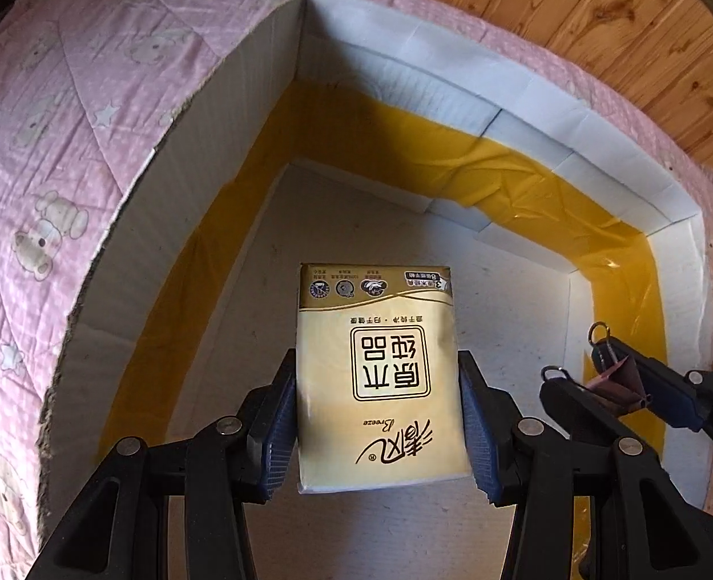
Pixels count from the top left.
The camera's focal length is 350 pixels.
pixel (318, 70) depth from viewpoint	13.0 centimeters
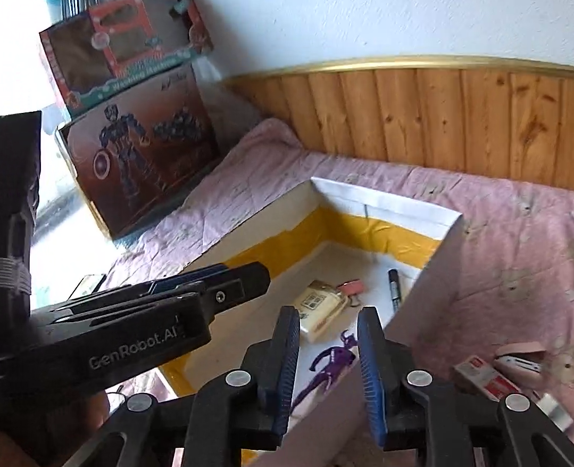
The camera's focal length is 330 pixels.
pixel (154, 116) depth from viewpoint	81.4 centimeters
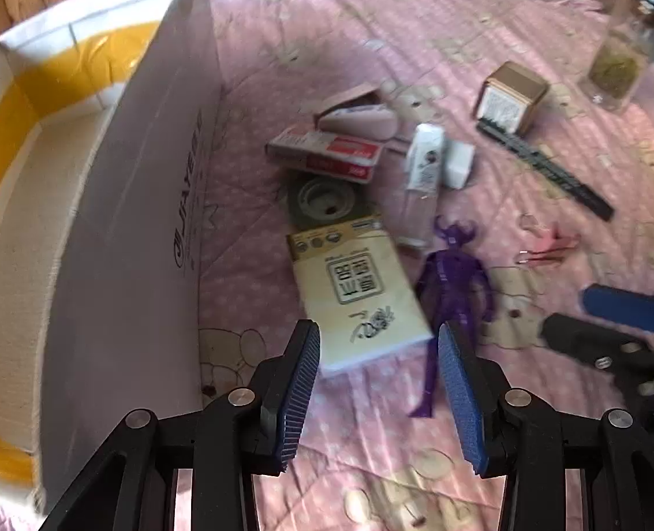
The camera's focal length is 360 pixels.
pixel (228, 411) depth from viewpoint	7.6 centimeters
